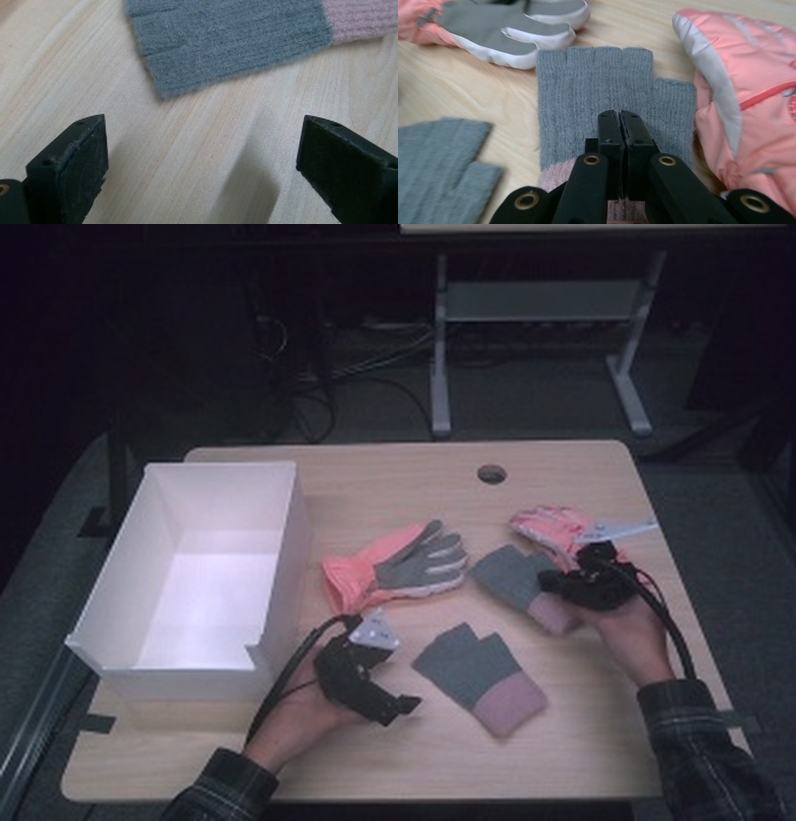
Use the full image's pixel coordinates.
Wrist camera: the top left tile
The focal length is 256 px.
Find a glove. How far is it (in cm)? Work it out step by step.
Pixel: (226, 26)
Opposite edges: (135, 36), (378, 36)
Size in the image = 378 - 135 = 243 px
Real size ≈ 13.5 cm
Depth = focal length * real size / size in the image = 256 * 13.5 / 243 = 14.2 cm
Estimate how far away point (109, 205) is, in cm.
10.2
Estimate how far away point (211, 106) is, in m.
0.124
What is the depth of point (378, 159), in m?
0.063
